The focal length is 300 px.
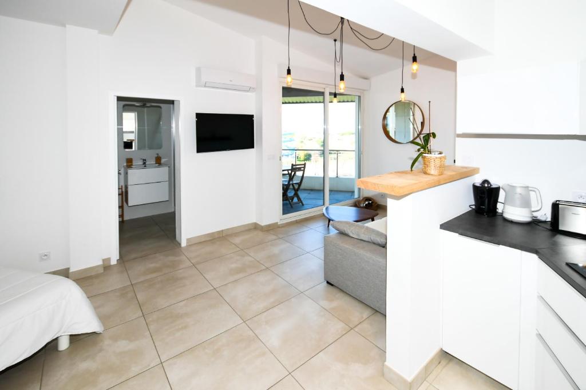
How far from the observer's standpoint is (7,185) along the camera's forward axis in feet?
9.96

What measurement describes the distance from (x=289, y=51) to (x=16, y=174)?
3978 millimetres

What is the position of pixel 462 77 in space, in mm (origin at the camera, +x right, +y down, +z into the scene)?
(1287, -895, 2301)

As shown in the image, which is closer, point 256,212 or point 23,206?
point 23,206

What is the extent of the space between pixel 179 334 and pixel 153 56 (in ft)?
10.9

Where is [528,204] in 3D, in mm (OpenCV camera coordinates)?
(1582, 63, 2031)

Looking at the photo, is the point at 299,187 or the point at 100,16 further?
the point at 299,187

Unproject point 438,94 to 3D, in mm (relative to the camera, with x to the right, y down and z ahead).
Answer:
(2459, -1712, 5125)

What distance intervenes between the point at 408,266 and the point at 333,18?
133 inches

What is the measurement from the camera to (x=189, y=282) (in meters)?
3.30

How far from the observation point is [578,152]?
2020 mm

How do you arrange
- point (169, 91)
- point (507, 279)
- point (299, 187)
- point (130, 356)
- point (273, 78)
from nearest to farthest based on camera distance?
point (507, 279) → point (130, 356) → point (169, 91) → point (273, 78) → point (299, 187)

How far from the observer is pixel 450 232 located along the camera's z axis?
192 cm

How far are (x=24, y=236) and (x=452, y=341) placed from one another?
161 inches

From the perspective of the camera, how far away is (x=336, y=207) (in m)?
4.82

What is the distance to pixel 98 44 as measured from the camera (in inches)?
134

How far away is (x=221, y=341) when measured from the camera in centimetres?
233

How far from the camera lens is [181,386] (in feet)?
6.26

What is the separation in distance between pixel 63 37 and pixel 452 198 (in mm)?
4072

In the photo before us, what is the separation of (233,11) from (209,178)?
2287 mm

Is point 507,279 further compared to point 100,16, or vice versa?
point 100,16

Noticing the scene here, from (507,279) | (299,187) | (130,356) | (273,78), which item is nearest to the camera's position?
(507,279)

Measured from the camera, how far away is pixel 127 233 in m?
4.93
